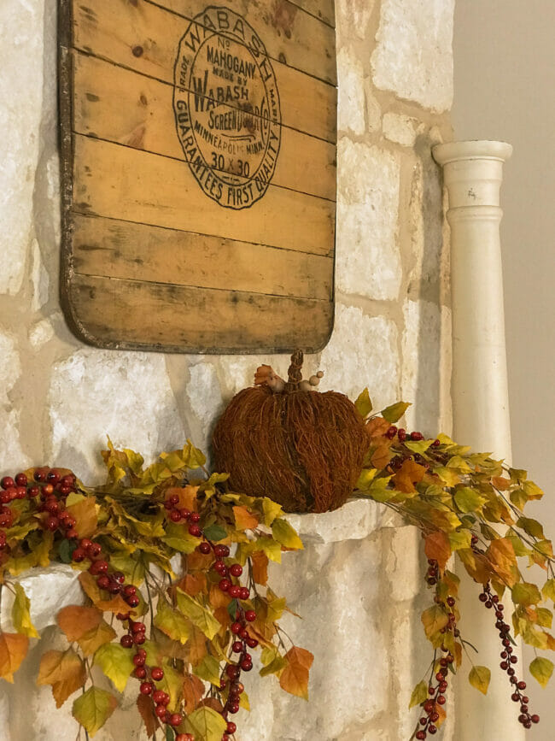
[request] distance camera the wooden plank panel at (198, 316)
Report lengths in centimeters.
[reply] 177 cm
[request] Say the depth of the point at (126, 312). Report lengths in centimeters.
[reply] 167 cm
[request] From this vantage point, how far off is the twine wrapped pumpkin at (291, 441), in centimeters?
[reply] 166 cm
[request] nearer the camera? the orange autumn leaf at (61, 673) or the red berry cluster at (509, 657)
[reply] The orange autumn leaf
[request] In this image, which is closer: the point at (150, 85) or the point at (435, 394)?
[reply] The point at (150, 85)
